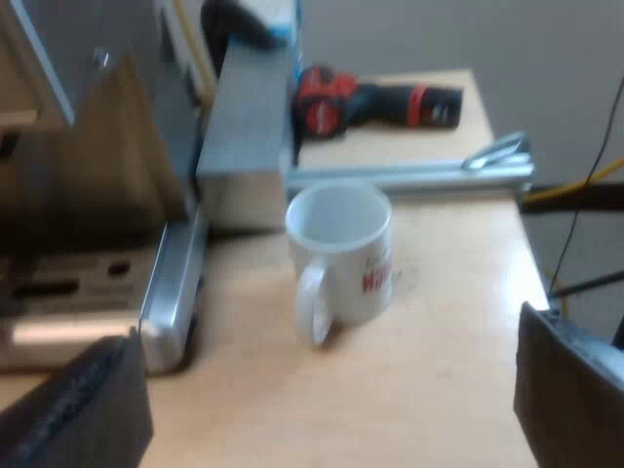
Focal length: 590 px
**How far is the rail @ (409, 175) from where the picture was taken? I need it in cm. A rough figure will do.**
~59 centimetres

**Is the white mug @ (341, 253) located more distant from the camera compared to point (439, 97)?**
no

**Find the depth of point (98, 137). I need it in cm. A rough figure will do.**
~47 centimetres

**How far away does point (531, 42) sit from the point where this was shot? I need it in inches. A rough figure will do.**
~53 inches

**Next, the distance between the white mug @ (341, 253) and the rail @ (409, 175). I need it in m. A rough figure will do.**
~0.19 metres

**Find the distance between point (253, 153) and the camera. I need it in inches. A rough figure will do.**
~22 inches

